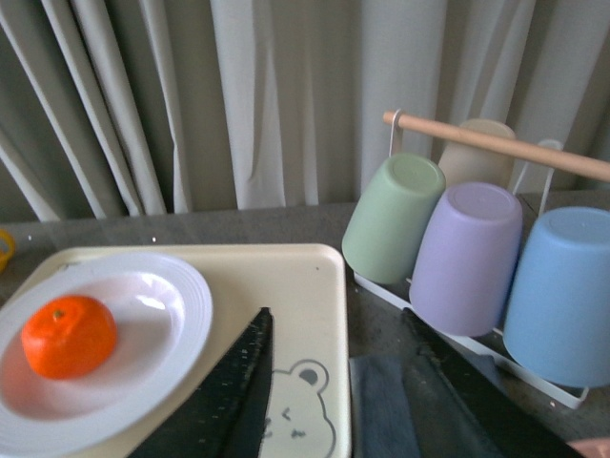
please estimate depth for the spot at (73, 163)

50.6 cm.

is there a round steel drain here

No.

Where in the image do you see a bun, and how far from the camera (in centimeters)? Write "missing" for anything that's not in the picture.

missing

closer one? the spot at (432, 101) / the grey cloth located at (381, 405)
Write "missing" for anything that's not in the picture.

The grey cloth located at (381, 405).

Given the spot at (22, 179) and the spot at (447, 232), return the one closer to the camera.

The spot at (447, 232).

